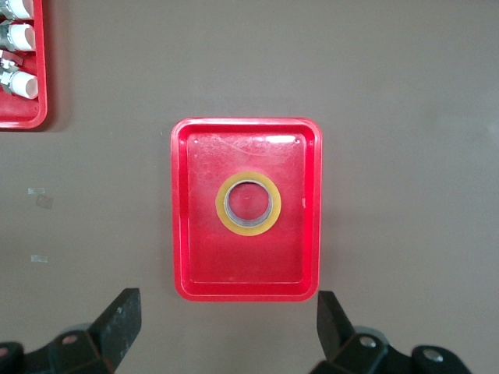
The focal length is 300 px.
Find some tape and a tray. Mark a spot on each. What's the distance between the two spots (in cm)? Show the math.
Tape: at (246, 227), depth ≈ 52.0 cm
Tray: at (248, 171), depth ≈ 55.8 cm
Gap across the image ≈ 10.0 cm
Depth gap = 55.8 - 52.0 = 3.8 cm
Distance = √(gap across the image² + depth gap²) = √(10.0² + 3.8²) = 10.7 cm
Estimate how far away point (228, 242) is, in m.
0.571
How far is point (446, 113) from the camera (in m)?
0.550
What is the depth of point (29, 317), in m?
0.587
